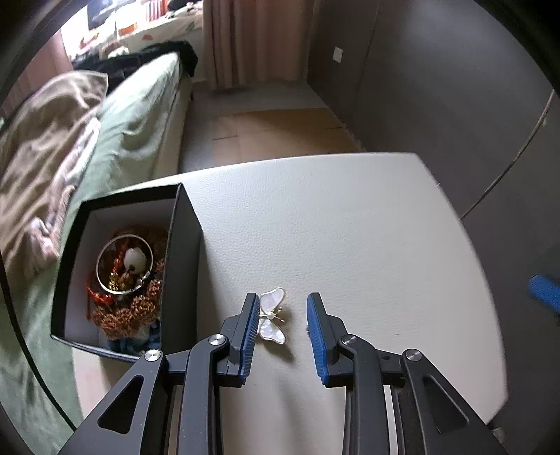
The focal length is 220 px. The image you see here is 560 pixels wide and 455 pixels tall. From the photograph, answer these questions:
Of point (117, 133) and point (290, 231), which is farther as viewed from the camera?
point (117, 133)

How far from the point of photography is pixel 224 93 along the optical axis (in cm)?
115.1

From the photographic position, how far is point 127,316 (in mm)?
106

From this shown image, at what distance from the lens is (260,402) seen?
0.394 ft

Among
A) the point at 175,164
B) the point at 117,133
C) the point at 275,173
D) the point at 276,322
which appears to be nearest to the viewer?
the point at 276,322

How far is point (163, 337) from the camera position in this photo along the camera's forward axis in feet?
0.29

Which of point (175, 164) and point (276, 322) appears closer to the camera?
point (276, 322)

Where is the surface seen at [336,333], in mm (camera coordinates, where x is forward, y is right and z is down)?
(80, 22, 37)

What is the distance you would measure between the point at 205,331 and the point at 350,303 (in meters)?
0.11

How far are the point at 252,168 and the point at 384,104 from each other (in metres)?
0.78

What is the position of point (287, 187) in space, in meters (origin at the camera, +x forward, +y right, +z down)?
(0.206, 0.006, -0.055)

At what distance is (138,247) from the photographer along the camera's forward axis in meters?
0.14

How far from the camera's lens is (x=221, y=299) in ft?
0.51

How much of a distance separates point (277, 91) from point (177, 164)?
0.94 meters

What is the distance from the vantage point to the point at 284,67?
3.587 ft

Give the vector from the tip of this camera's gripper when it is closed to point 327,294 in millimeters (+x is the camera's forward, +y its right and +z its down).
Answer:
(29, 35, 4)

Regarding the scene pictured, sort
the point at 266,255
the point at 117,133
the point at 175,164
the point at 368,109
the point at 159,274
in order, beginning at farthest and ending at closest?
the point at 368,109 > the point at 175,164 > the point at 117,133 > the point at 266,255 > the point at 159,274

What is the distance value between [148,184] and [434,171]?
28.79 inches

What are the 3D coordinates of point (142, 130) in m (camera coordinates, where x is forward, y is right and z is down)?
(0.376, -0.328, -0.267)

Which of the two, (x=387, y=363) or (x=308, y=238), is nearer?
(x=387, y=363)

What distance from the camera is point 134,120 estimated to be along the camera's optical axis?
333 mm

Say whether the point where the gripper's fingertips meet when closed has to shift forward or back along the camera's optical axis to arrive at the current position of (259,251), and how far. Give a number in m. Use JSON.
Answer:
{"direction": "forward", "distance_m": 0.044}

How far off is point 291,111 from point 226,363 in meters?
1.26

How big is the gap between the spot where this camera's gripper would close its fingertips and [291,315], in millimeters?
29

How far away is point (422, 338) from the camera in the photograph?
14.1cm

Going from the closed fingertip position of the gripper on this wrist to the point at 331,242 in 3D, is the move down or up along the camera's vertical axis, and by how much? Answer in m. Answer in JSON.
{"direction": "up", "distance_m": 0.035}

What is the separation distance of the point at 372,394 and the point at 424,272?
164mm
